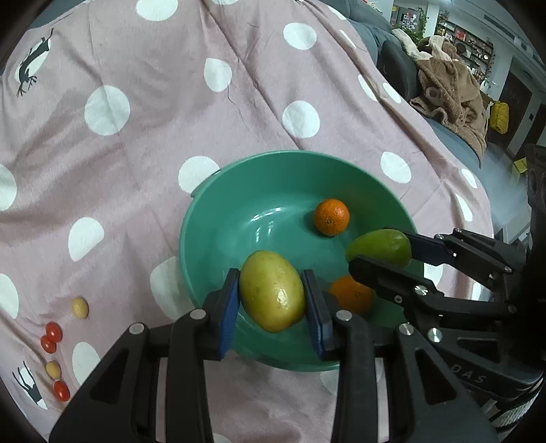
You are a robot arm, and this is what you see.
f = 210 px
Q: Do you think the green lemon at pixel (379, 246) or the green bowl at pixel (211, 235) is closer to the camera?
(A) the green bowl
(B) the green lemon
A: (B) the green lemon
Q: Is the yellow lemon at pixel (271, 291) or is point (153, 317) the farther one from the camera?
(A) the yellow lemon at pixel (271, 291)
(B) point (153, 317)
A: (B) point (153, 317)
Q: What's the 3D distance the yellow lemon at pixel (271, 291) to the green lemon at pixel (379, 246)?
(A) 50 millimetres
(B) 75 millimetres
A: (B) 75 millimetres
Q: Point (422, 93) — depth?
(A) 445 millimetres
(B) 287 millimetres
(C) 690 millimetres
(D) 185 millimetres
A: (C) 690 millimetres
Q: In the actual world, point (213, 172) is how far from the green bowl at pixel (211, 235)?
(A) 101 millimetres
(B) 145 millimetres
A: (B) 145 millimetres
Q: what is distance of point (239, 50) to the camera
(A) 279 millimetres
(B) 185 millimetres
A: (A) 279 millimetres
Q: Estimate depth: point (213, 172).
(A) 93 millimetres
(B) 170 millimetres
(C) 310 millimetres
A: (C) 310 millimetres
